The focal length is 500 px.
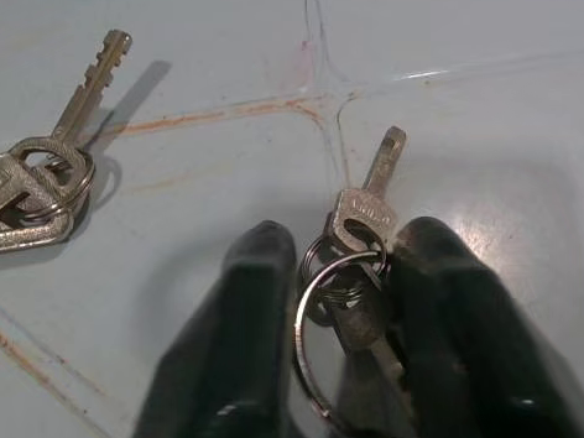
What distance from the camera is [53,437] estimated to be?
0.096 meters

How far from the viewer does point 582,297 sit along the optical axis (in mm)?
106

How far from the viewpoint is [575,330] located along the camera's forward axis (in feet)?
0.335

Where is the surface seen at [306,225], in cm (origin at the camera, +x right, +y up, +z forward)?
(0.3, -0.2, 11.3)

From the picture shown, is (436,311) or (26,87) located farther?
(26,87)

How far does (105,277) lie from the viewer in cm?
11.1

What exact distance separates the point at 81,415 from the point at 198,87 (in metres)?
0.083

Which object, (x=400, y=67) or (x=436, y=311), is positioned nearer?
(x=436, y=311)

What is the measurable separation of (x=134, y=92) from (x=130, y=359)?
2.79 inches

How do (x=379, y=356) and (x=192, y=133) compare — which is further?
(x=192, y=133)

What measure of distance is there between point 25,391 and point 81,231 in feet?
0.114

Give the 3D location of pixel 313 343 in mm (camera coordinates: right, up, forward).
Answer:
(5, -26, 108)

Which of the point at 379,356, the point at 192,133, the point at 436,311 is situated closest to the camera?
the point at 436,311

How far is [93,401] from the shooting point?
99mm

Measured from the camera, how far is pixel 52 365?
0.102 m

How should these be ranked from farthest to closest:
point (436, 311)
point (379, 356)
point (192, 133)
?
point (192, 133) → point (379, 356) → point (436, 311)

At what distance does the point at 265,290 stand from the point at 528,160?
0.082 metres

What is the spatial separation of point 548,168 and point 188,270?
9.0cm

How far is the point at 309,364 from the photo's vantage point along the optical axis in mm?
105

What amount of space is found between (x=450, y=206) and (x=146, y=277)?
7.0 centimetres

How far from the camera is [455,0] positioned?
0.501 feet

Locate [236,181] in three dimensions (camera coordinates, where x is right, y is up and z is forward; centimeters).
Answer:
(-1.3, 0.9, 12.1)

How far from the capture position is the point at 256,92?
0.443 ft
